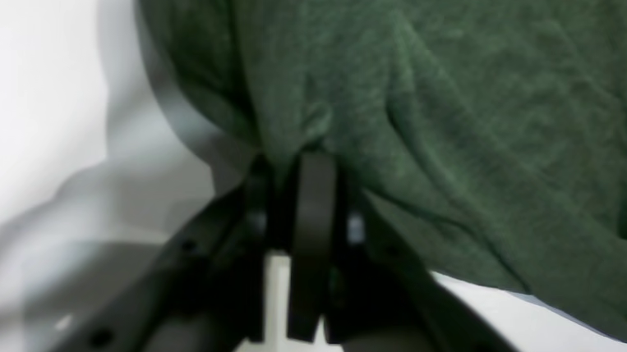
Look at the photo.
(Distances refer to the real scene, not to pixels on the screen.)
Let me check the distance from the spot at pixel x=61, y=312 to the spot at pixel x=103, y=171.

Just about 4.5cm.

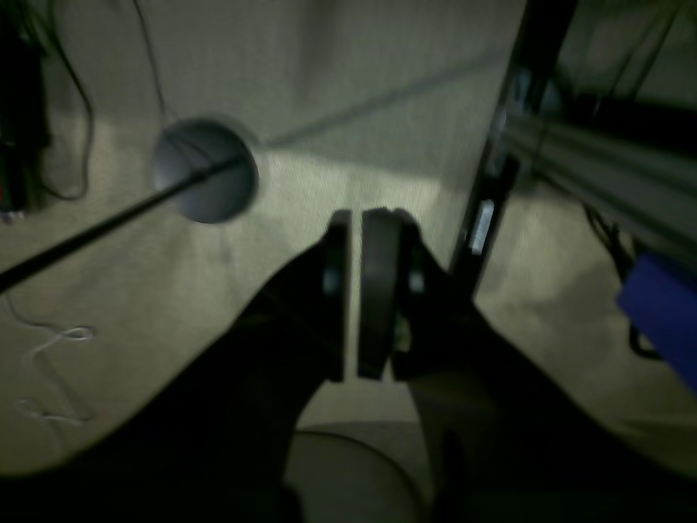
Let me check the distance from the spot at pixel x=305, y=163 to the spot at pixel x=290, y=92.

Just about 7.7cm.

